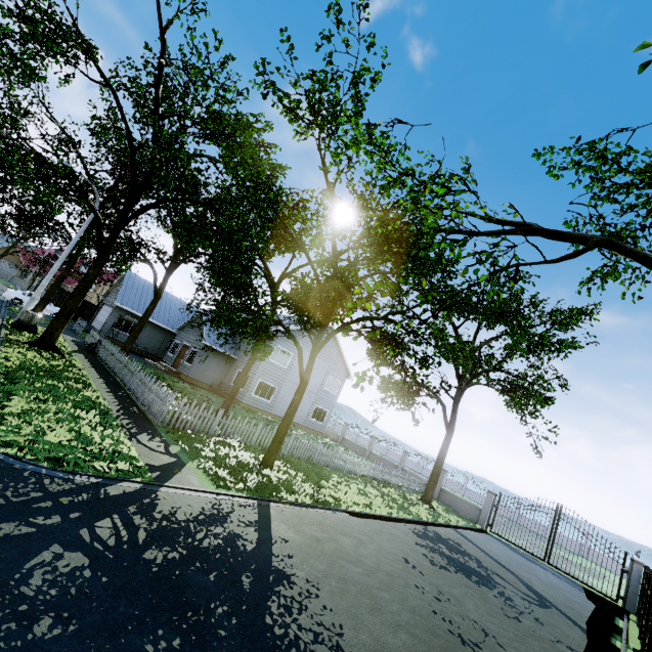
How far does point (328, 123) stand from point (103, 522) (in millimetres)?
8859

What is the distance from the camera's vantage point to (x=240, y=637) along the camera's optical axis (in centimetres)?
387

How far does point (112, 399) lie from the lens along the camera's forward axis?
11.3 meters

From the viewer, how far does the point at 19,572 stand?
134 inches

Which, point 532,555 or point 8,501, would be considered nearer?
point 8,501

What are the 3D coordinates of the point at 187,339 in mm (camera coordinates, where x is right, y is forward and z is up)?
(-12002, 28474, -1175)

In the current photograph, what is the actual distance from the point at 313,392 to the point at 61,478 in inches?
975

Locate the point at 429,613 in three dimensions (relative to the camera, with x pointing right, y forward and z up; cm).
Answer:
(208, 660, -580)

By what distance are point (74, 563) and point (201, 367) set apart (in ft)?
76.8

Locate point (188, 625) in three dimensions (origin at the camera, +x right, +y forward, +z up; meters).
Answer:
(-1.54, 3.70, -3.38)

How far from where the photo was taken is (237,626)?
4.01 meters

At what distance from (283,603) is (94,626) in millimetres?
2580

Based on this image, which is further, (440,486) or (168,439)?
(440,486)

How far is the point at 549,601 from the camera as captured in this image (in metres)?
11.6

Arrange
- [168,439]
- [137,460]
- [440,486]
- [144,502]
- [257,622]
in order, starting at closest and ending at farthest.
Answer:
1. [257,622]
2. [144,502]
3. [137,460]
4. [168,439]
5. [440,486]

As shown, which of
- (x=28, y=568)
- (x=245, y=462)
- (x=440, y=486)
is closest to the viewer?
(x=28, y=568)

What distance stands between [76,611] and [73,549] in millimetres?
1001

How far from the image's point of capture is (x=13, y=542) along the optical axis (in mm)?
3729

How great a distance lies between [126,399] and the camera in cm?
1216

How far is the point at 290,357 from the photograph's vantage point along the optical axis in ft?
89.8

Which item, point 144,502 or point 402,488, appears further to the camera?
point 402,488

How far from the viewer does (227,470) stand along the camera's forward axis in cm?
941

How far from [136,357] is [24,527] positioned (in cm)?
2515
